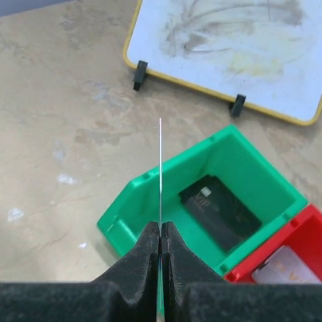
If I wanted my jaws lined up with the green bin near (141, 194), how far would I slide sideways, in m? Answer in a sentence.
In the left-right direction, the green bin near (141, 194) is displaced from the claw by 0.019 m to the left.
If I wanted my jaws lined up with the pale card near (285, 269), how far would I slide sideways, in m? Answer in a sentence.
In the left-right direction, the pale card near (285, 269) is displaced from the claw by 0.138 m to the right.
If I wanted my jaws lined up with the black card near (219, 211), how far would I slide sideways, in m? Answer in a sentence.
In the left-right direction, the black card near (219, 211) is displaced from the claw by 0.069 m to the right.
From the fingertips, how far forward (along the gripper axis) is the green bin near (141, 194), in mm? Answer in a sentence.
The remaining forward travel before the fingers are even with the green bin near (141, 194) is 115 mm.
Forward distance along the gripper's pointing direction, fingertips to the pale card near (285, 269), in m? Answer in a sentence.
Moving straight along its axis, the tool tip reaches the level of the pale card near (285, 269) after 0.071 m.
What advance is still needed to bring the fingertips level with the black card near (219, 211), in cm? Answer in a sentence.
Along the tool axis, the black card near (219, 211) sits beyond the tool tip by 14.0 cm.
